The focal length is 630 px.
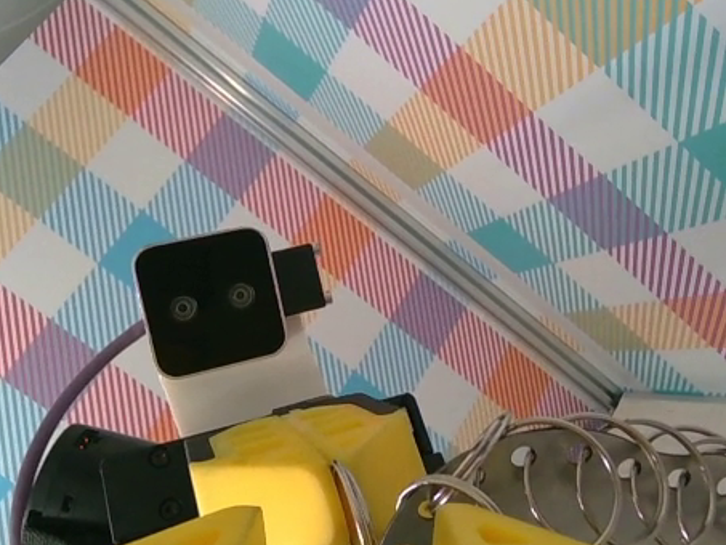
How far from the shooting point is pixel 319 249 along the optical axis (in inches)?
32.16

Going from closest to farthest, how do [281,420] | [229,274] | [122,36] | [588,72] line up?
1. [281,420]
2. [229,274]
3. [588,72]
4. [122,36]

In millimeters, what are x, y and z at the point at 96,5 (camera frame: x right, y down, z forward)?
(-344, -345, 809)

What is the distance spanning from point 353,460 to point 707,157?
0.489 metres

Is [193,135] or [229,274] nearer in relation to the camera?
[229,274]

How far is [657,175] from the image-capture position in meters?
0.548

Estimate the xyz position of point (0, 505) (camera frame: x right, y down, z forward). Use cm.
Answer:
(-41.7, 26.8, 69.2)

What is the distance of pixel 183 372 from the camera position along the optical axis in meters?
0.189

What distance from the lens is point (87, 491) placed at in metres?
0.233

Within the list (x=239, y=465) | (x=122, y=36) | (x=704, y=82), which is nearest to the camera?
(x=239, y=465)

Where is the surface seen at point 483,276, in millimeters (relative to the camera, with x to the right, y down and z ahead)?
(170, 6, 904)

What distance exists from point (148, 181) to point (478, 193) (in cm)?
41.4

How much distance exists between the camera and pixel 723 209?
0.537 meters

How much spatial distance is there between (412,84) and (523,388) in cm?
50.2

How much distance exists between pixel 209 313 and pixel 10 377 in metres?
0.648

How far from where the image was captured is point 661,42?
17.54 inches

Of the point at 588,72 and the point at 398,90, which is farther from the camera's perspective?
the point at 398,90

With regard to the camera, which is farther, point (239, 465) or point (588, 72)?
point (588, 72)

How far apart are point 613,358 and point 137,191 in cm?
67.8

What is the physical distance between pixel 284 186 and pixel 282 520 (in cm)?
76.9

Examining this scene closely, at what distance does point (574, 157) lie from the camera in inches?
23.29

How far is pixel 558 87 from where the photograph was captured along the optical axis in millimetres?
533

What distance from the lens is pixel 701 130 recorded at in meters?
0.486
